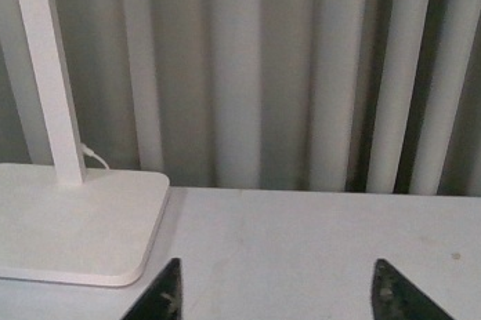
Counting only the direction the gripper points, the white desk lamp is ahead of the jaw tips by thirty-four centimetres.
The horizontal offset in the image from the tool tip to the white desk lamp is fifteen centimetres to the left.
